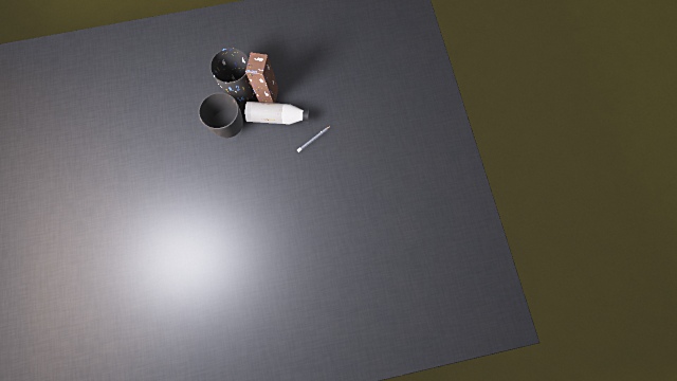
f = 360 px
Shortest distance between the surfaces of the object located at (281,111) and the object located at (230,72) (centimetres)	1.7 centimeters
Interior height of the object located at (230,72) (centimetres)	11.0 centimeters
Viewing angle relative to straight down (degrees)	13 deg
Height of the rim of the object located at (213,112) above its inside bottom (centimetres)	7.2 centimeters
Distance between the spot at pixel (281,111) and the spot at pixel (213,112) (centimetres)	18.4 centimeters
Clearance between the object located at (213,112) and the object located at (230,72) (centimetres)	1.0 centimeters
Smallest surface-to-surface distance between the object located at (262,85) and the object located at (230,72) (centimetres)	1.0 centimeters
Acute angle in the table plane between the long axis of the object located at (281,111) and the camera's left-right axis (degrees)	4 deg
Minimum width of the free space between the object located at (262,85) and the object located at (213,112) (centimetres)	5.1 centimeters
